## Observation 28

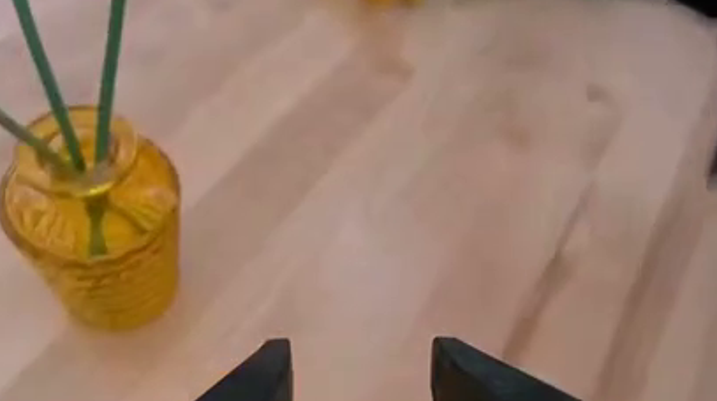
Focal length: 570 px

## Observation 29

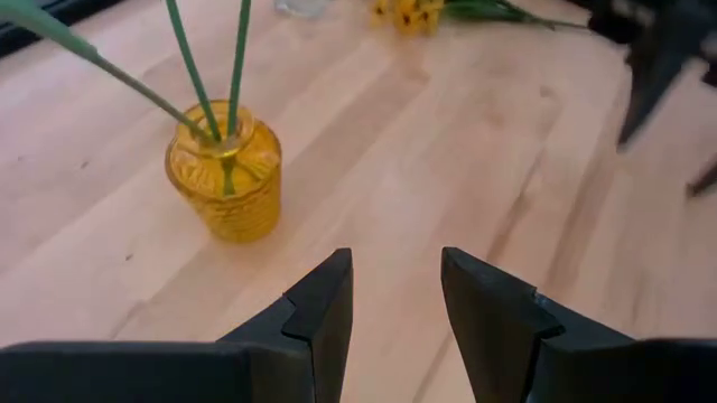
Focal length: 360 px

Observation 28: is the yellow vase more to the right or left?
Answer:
left
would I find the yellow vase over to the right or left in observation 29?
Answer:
left
